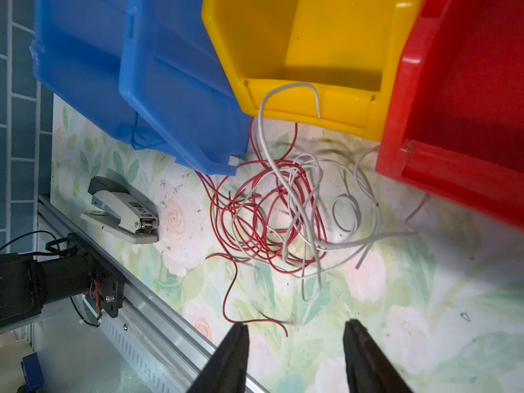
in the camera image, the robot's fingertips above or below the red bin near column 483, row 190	Below
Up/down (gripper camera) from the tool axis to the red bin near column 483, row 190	Up
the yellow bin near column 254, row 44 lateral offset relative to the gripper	2.7 centimetres to the left
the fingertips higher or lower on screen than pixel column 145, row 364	Higher
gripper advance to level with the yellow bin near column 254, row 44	12.9 centimetres
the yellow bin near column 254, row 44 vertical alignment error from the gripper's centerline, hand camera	11.3 centimetres up
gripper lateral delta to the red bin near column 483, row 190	9.2 centimetres to the right
